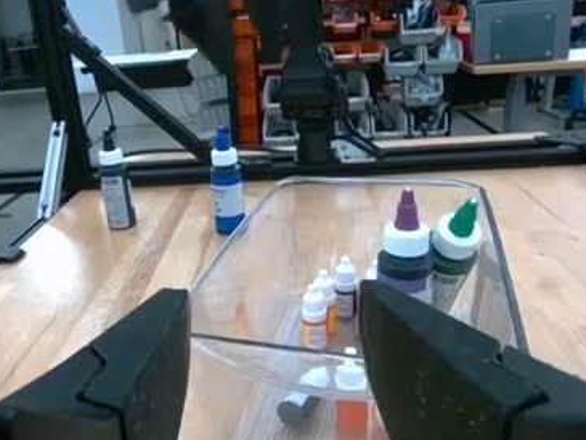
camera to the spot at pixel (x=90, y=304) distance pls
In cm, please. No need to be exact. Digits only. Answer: 45
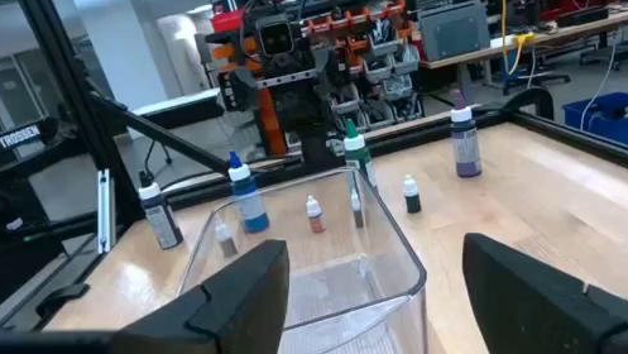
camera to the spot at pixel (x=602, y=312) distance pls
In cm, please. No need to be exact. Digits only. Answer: 6
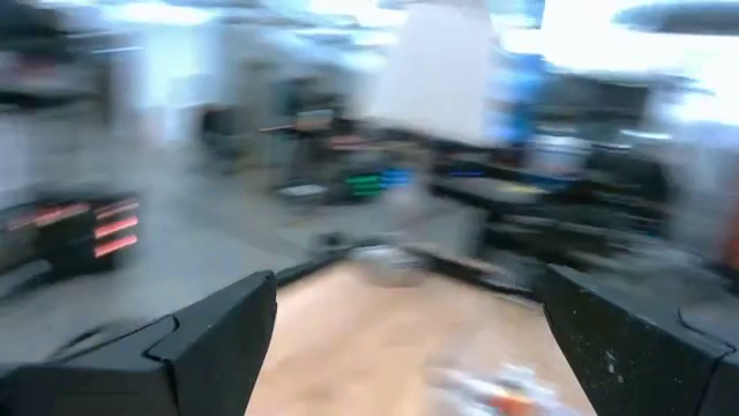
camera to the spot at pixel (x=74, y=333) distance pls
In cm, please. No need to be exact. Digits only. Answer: 158
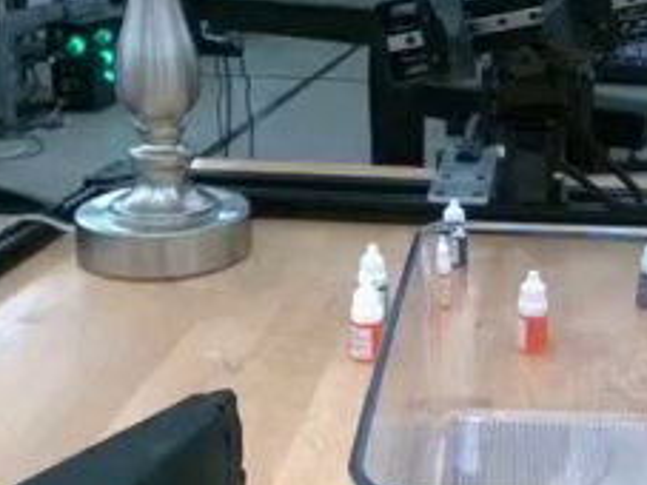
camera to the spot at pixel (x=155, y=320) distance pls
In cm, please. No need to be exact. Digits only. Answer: 60
